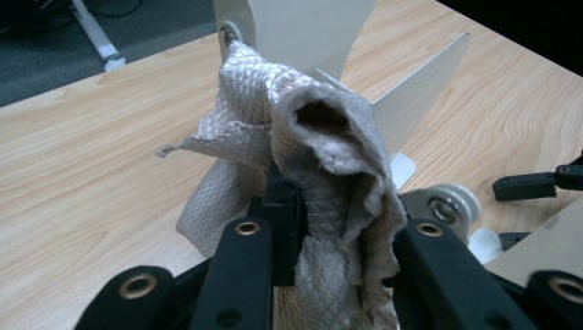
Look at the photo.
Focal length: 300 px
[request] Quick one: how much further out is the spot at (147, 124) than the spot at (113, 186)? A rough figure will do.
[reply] 4 cm
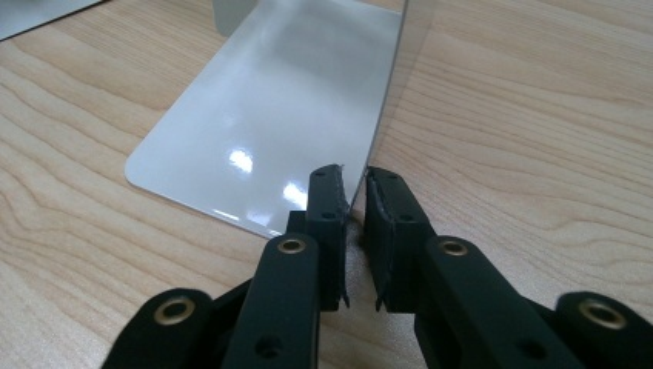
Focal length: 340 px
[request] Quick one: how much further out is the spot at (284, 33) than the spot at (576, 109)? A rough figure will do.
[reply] 2 cm
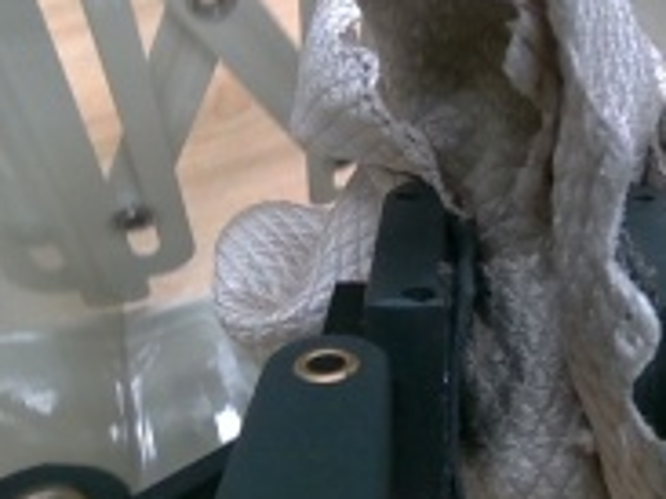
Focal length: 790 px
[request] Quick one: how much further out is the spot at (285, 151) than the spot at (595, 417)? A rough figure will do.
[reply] 17 cm
